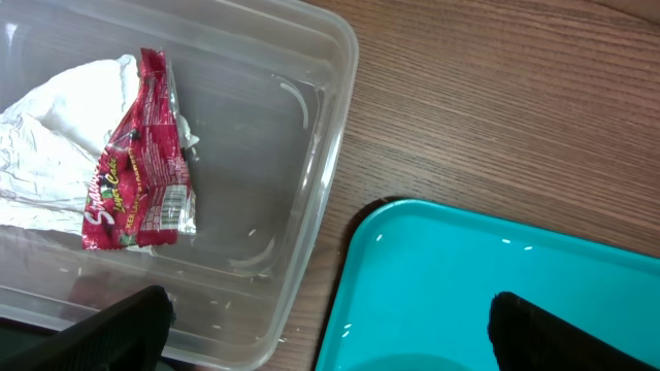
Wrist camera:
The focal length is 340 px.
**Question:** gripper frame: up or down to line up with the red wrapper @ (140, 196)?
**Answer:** Down.

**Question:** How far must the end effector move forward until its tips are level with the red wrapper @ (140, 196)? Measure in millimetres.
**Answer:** 126 millimetres.

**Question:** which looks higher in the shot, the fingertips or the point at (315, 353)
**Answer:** The fingertips.

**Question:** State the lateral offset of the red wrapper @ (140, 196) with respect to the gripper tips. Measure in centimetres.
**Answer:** 12.7 centimetres to the left.

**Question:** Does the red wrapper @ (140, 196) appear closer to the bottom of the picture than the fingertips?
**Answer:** No.

